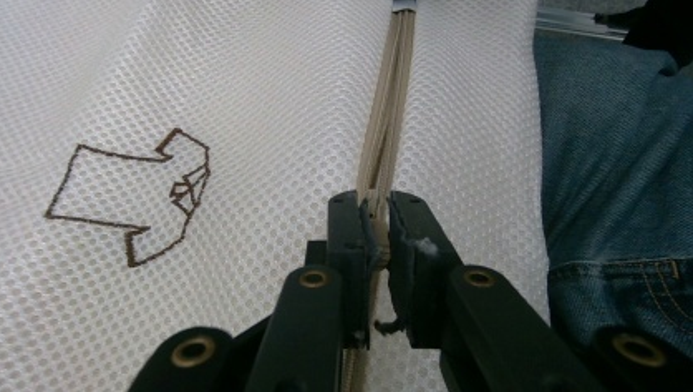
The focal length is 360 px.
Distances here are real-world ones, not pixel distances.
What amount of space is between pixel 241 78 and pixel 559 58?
193mm

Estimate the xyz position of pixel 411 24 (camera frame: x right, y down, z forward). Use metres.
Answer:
(0.034, -0.090, 0.189)

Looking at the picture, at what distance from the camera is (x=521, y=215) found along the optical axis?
0.484 feet

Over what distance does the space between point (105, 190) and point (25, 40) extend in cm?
10.9

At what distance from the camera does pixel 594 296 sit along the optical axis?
18.7cm

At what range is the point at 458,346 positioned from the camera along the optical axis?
6.8 cm

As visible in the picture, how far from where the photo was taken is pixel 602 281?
0.190 meters

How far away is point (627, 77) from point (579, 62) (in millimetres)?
28

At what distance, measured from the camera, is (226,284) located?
0.450 ft

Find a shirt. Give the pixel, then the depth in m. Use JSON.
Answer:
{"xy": [131, 196], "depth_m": 0.152}

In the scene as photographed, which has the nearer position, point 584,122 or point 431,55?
point 431,55

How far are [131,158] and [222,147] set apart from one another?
40 millimetres

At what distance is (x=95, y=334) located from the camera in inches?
5.04

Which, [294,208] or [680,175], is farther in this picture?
[680,175]

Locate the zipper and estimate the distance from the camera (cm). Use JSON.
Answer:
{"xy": [383, 155], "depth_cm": 14.8}

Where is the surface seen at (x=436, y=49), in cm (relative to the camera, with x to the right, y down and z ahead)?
(4.5, -7.3, 17.8)

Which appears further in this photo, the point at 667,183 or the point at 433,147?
the point at 667,183

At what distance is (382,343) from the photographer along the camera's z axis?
0.104m

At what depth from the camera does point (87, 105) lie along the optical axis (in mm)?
168
